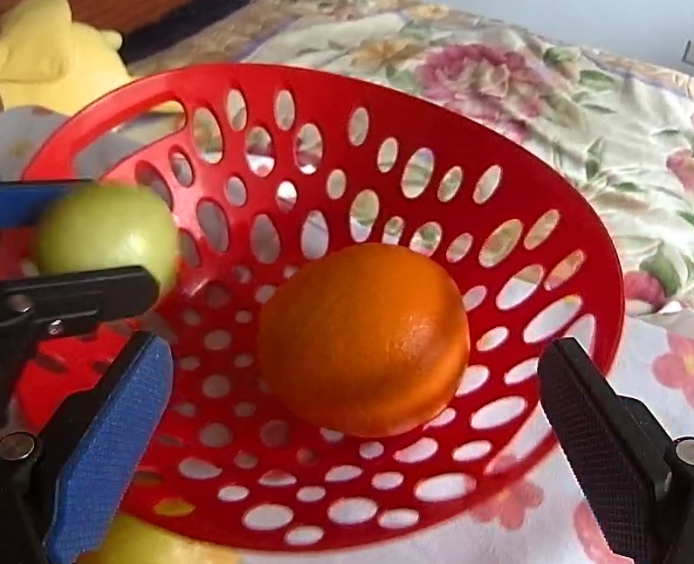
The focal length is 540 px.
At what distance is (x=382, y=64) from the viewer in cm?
98.3

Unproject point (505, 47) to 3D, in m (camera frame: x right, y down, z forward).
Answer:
(0.336, -0.481, 1.012)

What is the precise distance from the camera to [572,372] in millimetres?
102

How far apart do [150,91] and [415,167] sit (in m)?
0.143

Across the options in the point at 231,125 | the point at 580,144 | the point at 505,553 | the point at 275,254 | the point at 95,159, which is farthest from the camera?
the point at 580,144

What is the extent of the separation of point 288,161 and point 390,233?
6.7cm

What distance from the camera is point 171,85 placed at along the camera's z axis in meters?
0.249

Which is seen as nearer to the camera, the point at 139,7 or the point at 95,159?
the point at 95,159

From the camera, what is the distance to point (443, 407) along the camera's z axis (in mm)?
200

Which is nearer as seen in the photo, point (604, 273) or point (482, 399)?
point (604, 273)

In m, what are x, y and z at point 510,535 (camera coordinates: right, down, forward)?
(0.068, 0.111, 0.205)

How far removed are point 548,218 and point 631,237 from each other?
1.852ft

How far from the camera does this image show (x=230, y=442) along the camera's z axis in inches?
9.16

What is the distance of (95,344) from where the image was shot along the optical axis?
0.212 meters

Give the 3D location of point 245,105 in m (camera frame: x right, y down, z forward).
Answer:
(-0.054, -0.093, 0.271)

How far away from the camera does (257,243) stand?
29.7cm

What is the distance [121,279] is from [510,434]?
13.0 centimetres

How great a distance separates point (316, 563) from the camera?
19.9 centimetres

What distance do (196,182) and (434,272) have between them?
14.0 centimetres

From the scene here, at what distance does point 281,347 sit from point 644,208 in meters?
0.722

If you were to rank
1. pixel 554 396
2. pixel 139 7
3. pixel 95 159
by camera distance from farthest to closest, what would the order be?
pixel 139 7
pixel 95 159
pixel 554 396

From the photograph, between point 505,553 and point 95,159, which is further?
point 95,159

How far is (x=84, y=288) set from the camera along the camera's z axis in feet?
0.470
